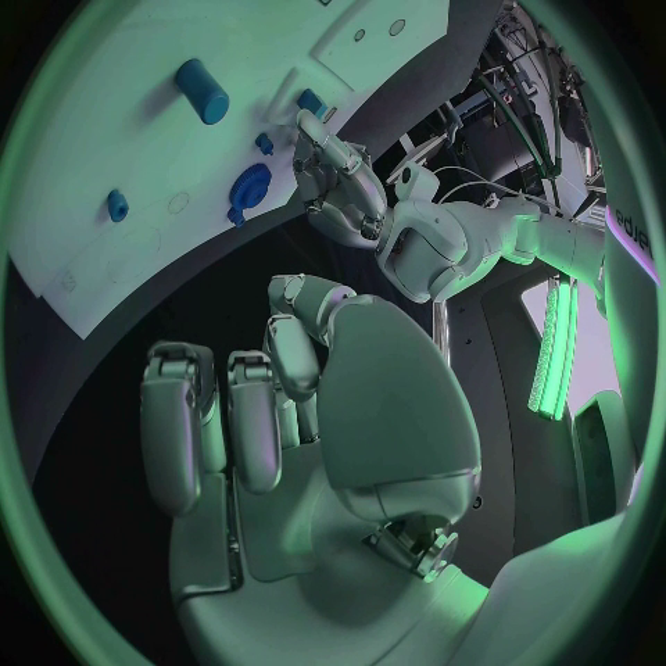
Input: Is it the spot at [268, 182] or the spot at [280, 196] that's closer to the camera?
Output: the spot at [268, 182]
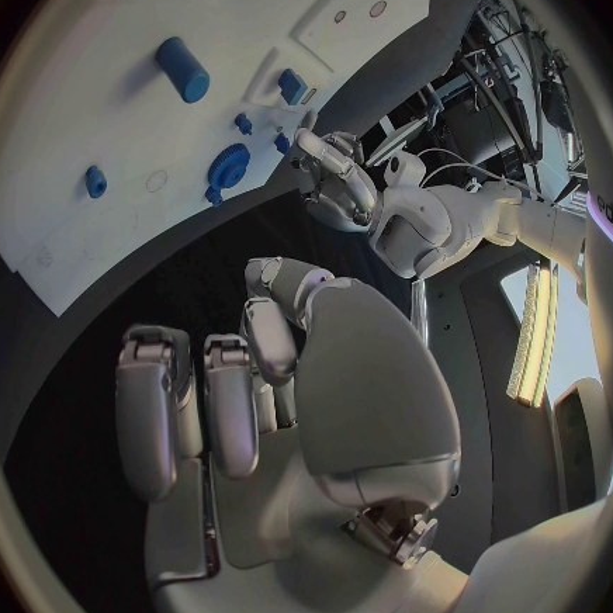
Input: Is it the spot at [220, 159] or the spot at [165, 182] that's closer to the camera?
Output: the spot at [165, 182]
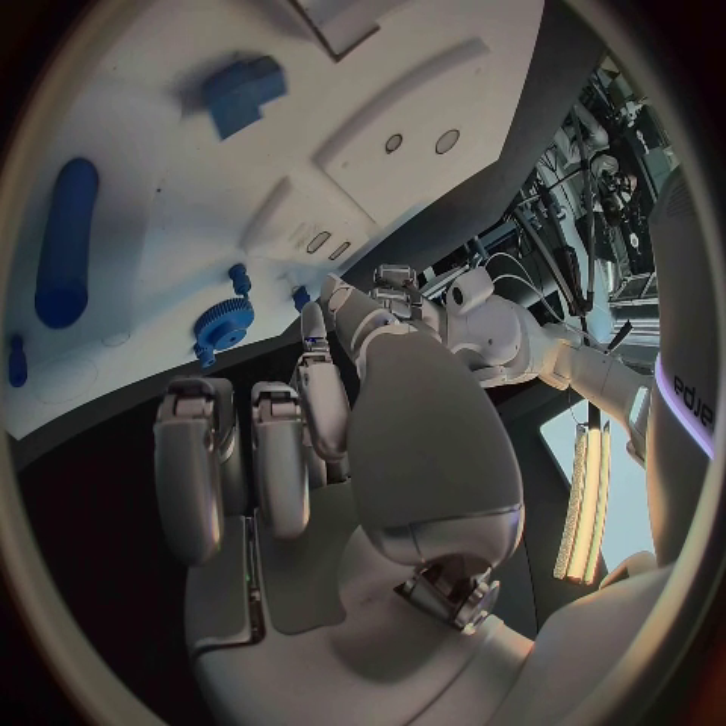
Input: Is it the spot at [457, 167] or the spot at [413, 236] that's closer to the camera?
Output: the spot at [457, 167]
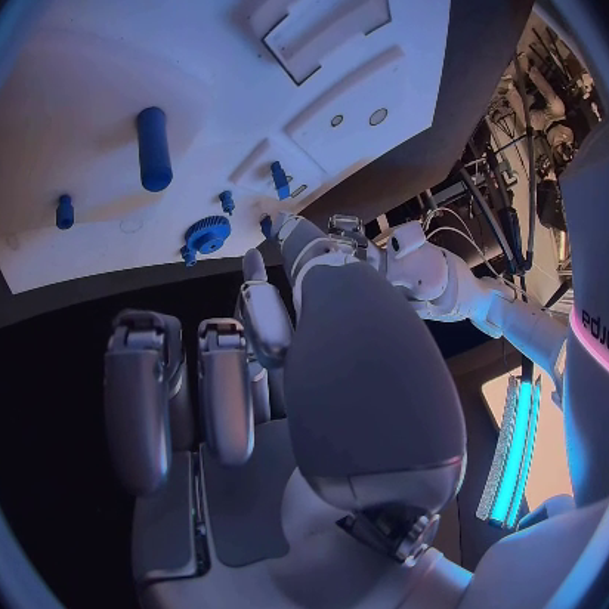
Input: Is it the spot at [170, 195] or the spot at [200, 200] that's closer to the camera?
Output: the spot at [170, 195]
